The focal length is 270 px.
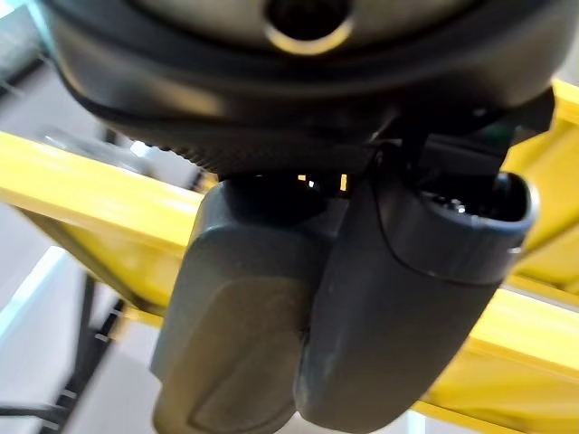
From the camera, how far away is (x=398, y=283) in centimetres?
6.1

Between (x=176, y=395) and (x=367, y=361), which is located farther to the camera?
(x=176, y=395)

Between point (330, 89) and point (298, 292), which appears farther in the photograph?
point (298, 292)

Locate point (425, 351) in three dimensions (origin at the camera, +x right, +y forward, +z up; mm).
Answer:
(31, 70, -31)

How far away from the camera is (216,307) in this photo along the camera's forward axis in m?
0.08

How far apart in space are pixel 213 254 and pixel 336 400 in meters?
0.06

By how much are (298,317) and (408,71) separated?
0.07m

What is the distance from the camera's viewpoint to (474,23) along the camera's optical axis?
0.04m

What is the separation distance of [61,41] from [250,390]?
110 mm

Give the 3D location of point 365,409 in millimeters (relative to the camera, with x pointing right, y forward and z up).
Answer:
(19, 83, -55)

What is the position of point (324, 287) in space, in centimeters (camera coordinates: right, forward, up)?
(0.6, 7.3, -1.6)

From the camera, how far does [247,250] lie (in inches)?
3.03

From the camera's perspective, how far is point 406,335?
2.65 inches

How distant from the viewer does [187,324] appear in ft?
0.29

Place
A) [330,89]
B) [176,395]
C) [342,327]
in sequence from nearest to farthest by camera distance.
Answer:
[330,89], [342,327], [176,395]

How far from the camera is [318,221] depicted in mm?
81

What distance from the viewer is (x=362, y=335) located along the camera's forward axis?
0.223 feet

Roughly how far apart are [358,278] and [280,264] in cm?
2.3

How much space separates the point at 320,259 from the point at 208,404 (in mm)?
79

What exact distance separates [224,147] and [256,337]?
0.193ft

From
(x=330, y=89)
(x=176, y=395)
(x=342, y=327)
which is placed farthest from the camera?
(x=176, y=395)

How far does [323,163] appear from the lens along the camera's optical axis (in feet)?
0.22

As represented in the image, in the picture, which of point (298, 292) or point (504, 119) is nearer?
point (504, 119)
